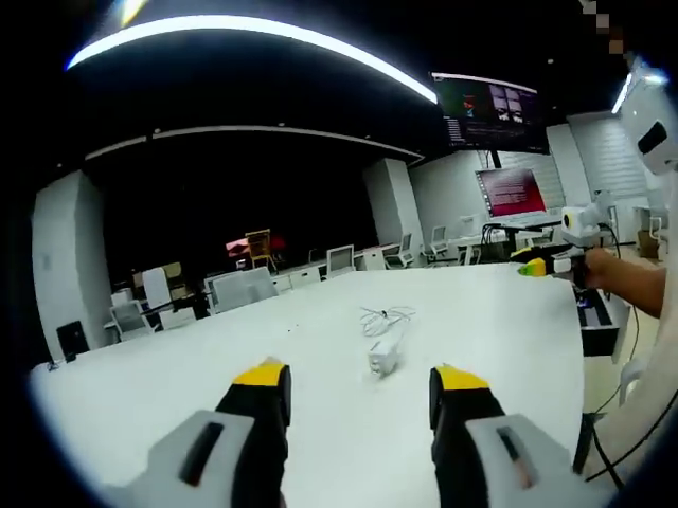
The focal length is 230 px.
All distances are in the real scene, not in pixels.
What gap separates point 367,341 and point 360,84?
2.967m

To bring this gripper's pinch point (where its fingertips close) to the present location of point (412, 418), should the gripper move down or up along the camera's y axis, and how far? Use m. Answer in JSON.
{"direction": "down", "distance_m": 0.116}

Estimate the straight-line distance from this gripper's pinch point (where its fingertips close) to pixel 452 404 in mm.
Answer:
70

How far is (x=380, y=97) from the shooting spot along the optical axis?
255.1 centimetres

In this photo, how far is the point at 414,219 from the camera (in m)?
4.323

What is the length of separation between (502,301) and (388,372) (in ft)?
1.025

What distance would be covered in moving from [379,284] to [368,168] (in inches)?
158.45

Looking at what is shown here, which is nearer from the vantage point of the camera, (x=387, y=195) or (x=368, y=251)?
(x=368, y=251)

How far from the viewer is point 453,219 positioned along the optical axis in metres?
4.396

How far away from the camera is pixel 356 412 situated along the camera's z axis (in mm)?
218

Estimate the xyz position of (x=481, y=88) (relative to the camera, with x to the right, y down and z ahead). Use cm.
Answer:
(52.7, -72.3, 61.2)

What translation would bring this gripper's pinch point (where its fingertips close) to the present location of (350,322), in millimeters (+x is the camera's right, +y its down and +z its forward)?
(-11, 102, 414)

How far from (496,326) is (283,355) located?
0.410 m

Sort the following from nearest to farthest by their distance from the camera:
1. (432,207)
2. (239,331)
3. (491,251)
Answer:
(239,331), (491,251), (432,207)

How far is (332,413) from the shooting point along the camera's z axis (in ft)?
0.729

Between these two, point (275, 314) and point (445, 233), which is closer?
point (275, 314)

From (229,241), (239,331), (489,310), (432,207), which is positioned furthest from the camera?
(432,207)

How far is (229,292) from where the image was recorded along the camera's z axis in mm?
1366

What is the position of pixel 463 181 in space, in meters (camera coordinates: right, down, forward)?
(2.253, -1.657, 4.081)

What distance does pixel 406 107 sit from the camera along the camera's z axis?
9.514 feet

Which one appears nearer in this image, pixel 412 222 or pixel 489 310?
pixel 489 310

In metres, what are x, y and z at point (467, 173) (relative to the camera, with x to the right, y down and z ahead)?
(2.325, -1.822, 3.970)

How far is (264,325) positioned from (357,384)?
18.40 inches

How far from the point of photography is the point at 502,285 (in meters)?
0.505

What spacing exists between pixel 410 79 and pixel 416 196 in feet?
11.244

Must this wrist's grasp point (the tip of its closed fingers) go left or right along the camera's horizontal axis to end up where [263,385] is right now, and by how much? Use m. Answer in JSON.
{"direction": "left", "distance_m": 0.038}

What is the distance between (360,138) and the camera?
126.38 inches
